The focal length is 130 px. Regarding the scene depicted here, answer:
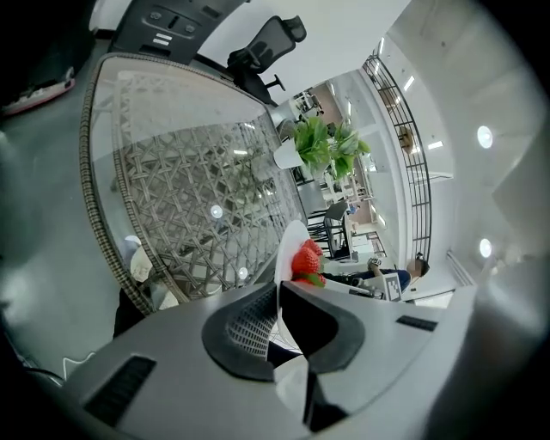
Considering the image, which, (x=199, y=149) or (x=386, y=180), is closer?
(x=199, y=149)

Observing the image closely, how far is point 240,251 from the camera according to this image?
0.905 ft

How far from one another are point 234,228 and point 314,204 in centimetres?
301.7

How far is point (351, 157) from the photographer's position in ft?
1.186

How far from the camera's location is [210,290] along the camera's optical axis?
0.196 meters

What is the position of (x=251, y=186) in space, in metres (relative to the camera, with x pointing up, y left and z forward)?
(0.094, 0.070, 0.350)

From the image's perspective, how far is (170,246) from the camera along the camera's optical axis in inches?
6.33

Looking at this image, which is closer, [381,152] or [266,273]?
[266,273]

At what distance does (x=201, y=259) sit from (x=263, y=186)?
0.278 metres

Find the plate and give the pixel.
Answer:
(289, 251)

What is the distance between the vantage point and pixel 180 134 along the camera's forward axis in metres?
0.189

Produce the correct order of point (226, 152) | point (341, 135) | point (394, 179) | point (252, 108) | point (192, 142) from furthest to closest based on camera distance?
point (394, 179) > point (252, 108) > point (341, 135) > point (226, 152) > point (192, 142)

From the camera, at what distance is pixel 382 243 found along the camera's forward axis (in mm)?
4168

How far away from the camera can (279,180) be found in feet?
1.605

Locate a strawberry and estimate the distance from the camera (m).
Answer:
(305, 259), 0.136 m

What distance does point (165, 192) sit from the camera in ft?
0.542

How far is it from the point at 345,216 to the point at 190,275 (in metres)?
2.192

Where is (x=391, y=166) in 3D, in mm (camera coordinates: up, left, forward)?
(1679, -3603, 3110)

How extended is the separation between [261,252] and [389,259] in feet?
19.249
